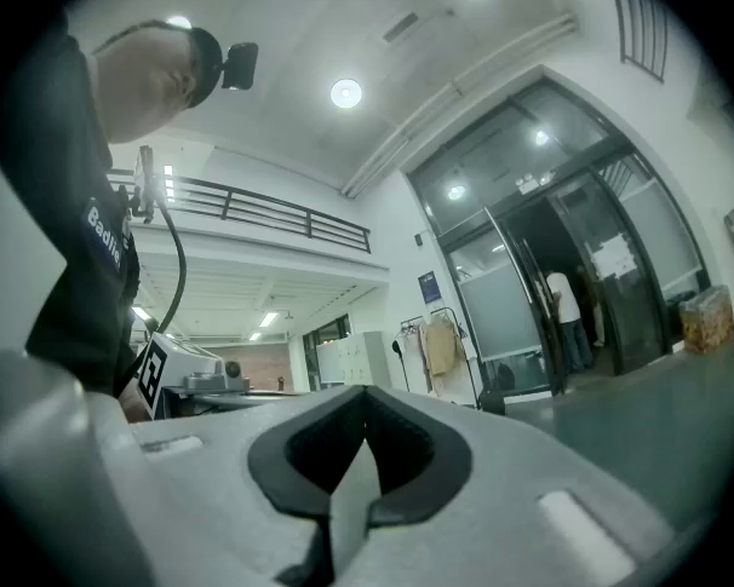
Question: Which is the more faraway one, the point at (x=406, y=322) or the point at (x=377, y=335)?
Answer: the point at (x=377, y=335)

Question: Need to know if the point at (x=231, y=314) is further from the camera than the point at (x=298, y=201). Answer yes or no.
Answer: yes

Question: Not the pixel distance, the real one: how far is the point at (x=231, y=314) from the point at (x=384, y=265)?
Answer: about 3.50 metres

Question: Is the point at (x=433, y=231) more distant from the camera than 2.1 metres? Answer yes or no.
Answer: yes

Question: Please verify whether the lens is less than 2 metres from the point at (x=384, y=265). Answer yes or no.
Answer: no

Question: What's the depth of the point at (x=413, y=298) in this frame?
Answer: about 2.91 metres

